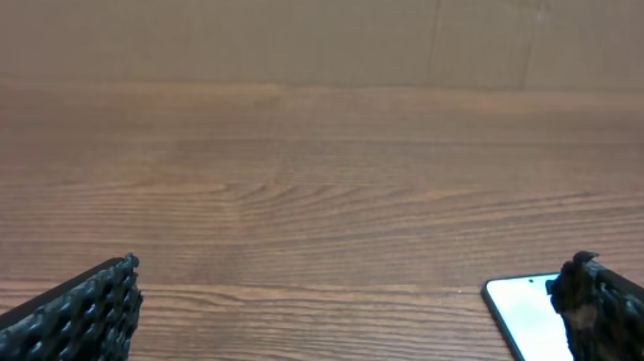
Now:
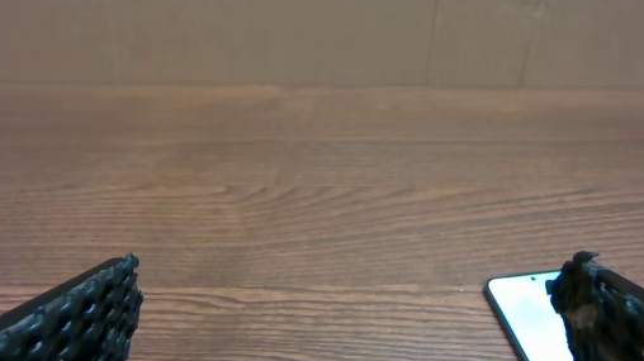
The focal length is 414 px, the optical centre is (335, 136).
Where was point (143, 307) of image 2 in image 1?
[143, 305]
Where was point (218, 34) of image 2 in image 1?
[220, 32]
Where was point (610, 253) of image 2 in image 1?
[608, 257]
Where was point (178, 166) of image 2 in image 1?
[177, 163]
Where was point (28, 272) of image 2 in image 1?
[27, 268]
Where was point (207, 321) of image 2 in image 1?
[205, 318]
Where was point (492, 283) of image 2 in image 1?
[490, 284]
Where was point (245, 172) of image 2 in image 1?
[245, 171]
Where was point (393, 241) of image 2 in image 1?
[392, 241]
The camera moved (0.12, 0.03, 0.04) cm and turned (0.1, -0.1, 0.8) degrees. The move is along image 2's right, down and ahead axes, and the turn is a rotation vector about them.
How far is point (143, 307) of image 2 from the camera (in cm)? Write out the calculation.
Same point in image 1: (143, 305)
Lens distortion: small
With the camera's turn undone = (143, 305) rotated by (-0.1, 0.1, -0.8) degrees = (146, 308)
Shift in x = 146 - 143 = 3 px, too small to triangulate
Depth ≈ 28.5 cm
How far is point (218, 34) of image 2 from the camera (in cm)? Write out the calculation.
Same point in image 1: (220, 32)
Lens distortion: small
With the camera's turn undone = (220, 32) rotated by (-0.1, 0.1, -0.8) degrees = (219, 34)
Shift in x = 219 - 218 = 1 px, too small to triangulate
Depth ≈ 59.3 cm
